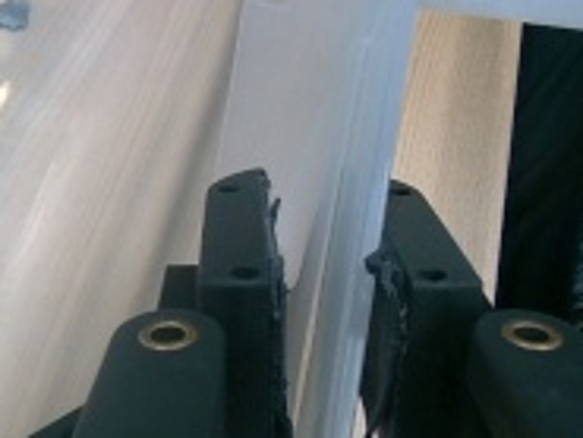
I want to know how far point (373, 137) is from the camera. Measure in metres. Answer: Maybe 0.097m.
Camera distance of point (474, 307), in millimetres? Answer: Point (474, 307) sits about 83mm away.
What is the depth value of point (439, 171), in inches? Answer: Point (439, 171) sits about 8.4in away.
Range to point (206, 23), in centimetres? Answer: About 22.3cm from the camera.
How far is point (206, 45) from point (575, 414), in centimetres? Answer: Just about 18.0cm.
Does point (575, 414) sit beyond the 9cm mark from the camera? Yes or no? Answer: no
